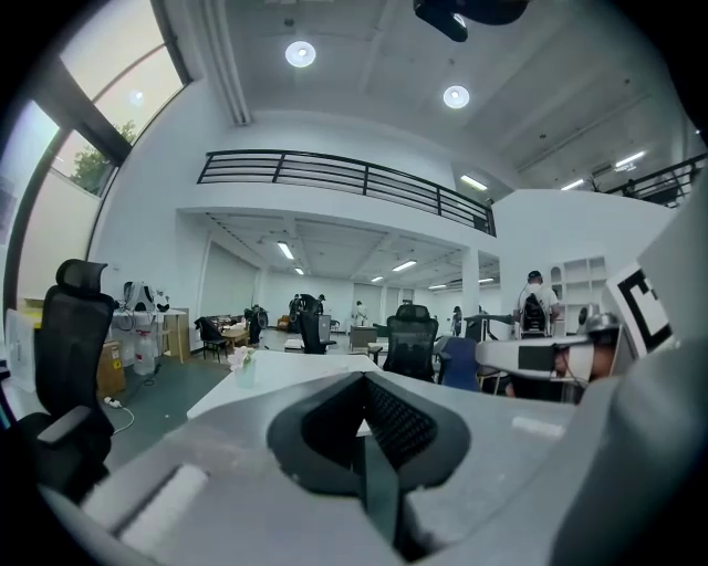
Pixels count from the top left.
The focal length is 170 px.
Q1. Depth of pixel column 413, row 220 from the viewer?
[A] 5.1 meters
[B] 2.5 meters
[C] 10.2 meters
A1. B

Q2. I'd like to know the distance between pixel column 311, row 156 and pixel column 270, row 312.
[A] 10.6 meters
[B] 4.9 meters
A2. B

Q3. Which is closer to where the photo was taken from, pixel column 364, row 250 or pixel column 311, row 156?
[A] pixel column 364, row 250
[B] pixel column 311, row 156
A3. B

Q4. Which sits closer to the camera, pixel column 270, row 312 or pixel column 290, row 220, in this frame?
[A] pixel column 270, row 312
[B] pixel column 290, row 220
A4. B

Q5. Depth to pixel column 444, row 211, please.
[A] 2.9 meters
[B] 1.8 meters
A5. A

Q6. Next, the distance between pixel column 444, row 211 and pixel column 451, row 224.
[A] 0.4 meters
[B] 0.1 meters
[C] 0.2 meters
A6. A

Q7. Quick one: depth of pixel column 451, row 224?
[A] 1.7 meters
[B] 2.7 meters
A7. B

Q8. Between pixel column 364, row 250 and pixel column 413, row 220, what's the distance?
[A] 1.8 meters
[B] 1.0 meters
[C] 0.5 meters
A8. A

